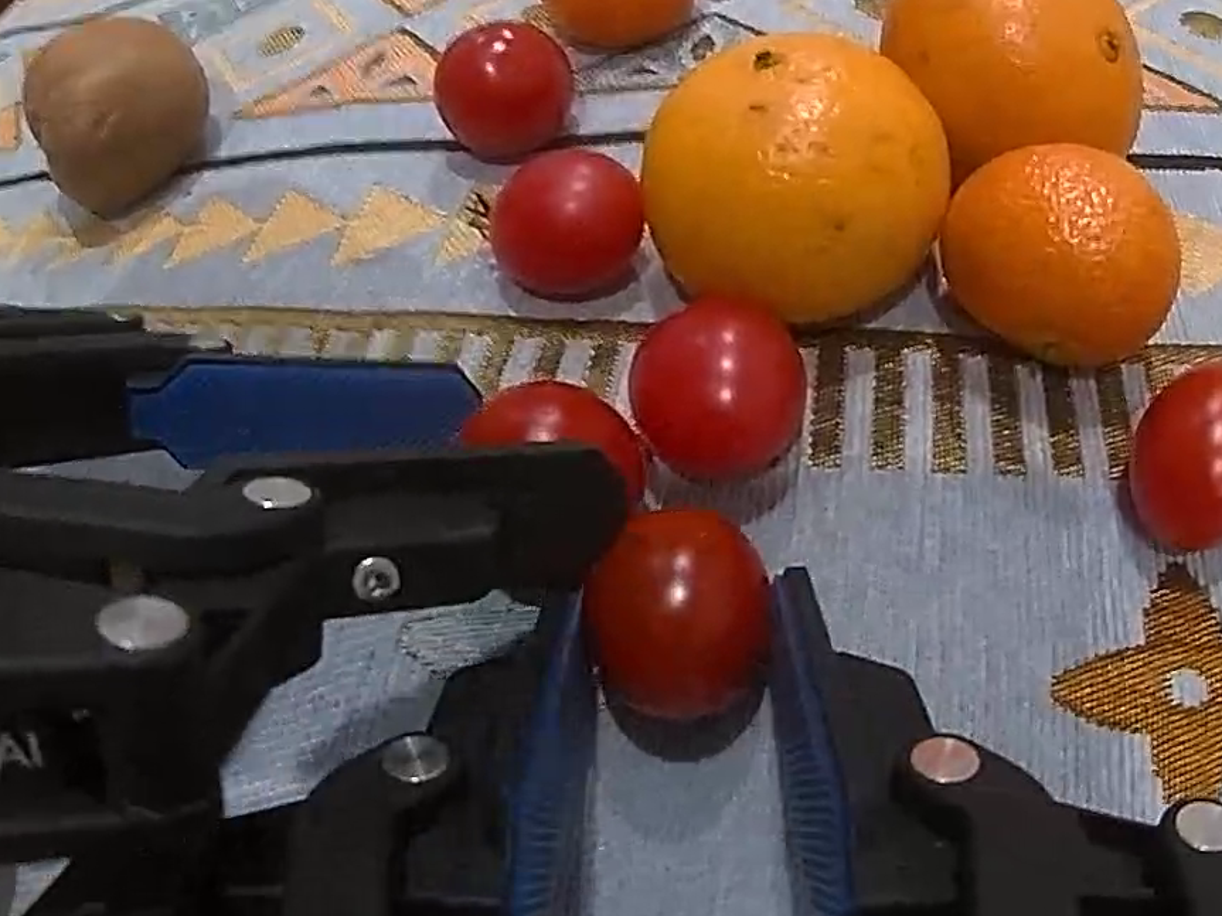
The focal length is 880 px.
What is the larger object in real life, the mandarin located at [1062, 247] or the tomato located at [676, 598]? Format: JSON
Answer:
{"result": "mandarin"}
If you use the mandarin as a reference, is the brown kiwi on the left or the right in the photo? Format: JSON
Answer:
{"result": "left"}
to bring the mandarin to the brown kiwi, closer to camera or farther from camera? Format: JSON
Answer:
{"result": "farther"}
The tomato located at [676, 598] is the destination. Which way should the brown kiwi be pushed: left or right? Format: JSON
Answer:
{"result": "right"}
